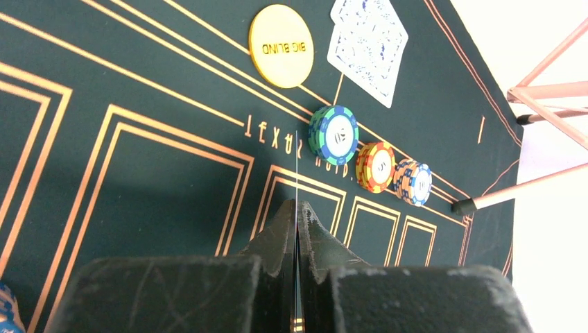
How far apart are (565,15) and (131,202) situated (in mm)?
603

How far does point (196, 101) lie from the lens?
0.501 feet

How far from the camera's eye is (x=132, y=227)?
138 mm

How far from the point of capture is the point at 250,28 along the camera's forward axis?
6.62 inches

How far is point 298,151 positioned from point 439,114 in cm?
21.7

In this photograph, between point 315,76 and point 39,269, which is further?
point 315,76

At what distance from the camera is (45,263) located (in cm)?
11.8

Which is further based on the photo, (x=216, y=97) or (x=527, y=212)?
(x=527, y=212)

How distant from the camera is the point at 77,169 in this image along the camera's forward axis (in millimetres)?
122

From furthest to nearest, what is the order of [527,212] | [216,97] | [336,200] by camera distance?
[527,212] > [336,200] > [216,97]

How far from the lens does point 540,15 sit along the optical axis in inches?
17.73

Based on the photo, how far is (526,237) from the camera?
574 mm

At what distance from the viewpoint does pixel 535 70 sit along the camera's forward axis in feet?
1.355

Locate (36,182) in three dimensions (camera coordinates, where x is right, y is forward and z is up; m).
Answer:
(-0.101, 0.114, -0.004)

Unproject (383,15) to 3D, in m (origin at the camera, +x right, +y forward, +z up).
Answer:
(0.070, 0.249, 0.129)

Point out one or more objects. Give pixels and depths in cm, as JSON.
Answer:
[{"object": "yellow disc", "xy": [281, 46], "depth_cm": 18.0}, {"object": "single card", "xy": [297, 166], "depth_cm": 20.3}]

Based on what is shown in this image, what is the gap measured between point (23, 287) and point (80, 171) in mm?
48
